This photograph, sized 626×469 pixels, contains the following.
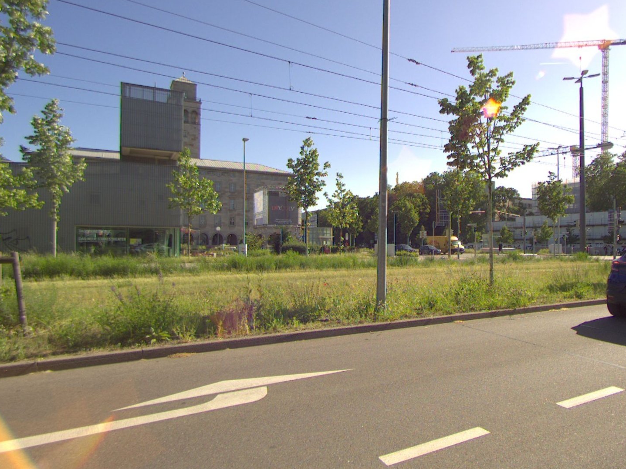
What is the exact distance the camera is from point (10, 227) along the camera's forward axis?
1248 inches

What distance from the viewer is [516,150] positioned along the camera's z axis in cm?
1075

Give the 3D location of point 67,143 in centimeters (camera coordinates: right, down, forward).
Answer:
(-868, -311, 1585)

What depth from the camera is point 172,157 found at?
129 feet

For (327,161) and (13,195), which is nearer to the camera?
(327,161)

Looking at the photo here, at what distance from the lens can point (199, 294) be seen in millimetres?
9519

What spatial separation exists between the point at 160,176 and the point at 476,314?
32.3m

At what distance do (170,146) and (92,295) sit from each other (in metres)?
28.8

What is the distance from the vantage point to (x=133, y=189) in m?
34.8

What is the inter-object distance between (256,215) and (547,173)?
123 feet

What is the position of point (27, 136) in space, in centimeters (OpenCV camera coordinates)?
(-971, -322, 1536)

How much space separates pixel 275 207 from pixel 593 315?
165 ft

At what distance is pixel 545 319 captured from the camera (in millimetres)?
7361

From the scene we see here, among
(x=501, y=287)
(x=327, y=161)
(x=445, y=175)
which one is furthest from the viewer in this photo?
(x=445, y=175)

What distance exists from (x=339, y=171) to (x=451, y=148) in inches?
1096

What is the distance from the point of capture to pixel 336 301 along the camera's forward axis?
832cm

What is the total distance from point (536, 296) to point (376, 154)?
4.94 meters

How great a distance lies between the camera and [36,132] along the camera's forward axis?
50.0ft

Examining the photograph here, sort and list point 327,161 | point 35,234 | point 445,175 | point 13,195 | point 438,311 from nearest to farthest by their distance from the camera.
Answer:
point 438,311
point 327,161
point 445,175
point 13,195
point 35,234

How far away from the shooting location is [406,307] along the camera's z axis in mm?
7746

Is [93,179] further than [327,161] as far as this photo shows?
Yes

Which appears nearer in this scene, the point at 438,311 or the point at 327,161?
the point at 438,311

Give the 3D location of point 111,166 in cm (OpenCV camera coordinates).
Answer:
(-1542, -503, 3420)
